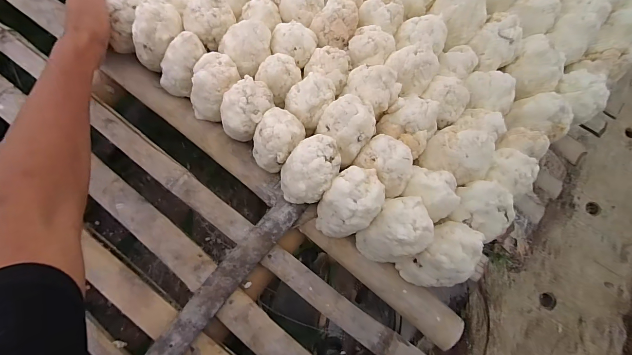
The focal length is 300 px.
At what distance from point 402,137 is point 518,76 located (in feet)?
0.655

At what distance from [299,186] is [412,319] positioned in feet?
0.709

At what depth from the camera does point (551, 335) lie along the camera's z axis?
1079 millimetres

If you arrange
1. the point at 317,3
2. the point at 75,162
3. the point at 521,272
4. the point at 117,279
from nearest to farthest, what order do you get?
1. the point at 75,162
2. the point at 117,279
3. the point at 317,3
4. the point at 521,272

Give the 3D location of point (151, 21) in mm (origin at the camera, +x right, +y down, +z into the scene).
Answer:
(-217, -206, 396)

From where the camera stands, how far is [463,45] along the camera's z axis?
1.377ft

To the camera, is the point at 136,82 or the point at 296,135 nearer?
the point at 296,135

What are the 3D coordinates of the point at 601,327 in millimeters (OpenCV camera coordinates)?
(1024, 540, 1080)

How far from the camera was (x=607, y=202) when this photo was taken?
3.921 feet

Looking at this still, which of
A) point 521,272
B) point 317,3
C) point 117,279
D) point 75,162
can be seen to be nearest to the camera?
point 75,162

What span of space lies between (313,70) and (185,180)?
231 mm

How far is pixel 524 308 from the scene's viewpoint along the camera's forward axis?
1.114 metres

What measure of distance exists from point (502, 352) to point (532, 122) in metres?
1.031

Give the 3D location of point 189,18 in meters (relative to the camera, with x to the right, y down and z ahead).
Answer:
(-0.177, -0.222, 0.419)

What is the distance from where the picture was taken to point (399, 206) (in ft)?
1.097

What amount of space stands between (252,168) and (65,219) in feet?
0.694

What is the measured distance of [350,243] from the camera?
1.280 ft

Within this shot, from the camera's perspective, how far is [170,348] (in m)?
0.354

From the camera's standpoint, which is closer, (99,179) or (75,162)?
(75,162)

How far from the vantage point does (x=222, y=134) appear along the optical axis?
1.433 ft

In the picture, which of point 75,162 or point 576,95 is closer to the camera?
point 75,162

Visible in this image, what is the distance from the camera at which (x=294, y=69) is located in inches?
15.57

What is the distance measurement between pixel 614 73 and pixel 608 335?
115.0 centimetres
